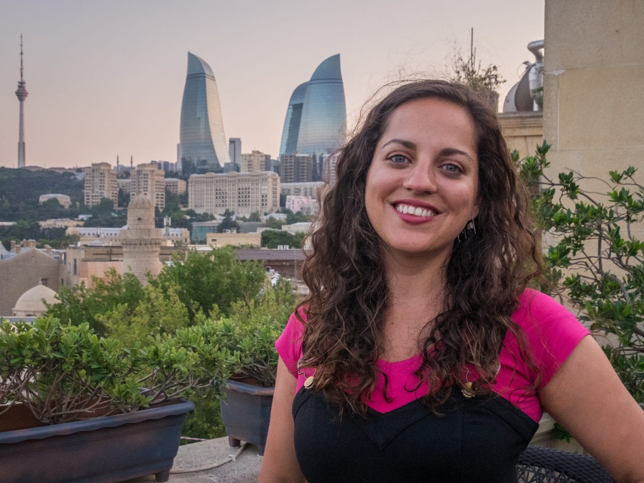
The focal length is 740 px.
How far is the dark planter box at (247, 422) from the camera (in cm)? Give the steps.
Edge pixels: (244, 382), (233, 447)
True size: about 18.7 cm
Apparent size = sqrt((244 - 233)^2 + (447 - 382)^2) = 66 px
Depth = focal length * true size / apparent size = 740 * 18.7 / 66 = 209.7 cm
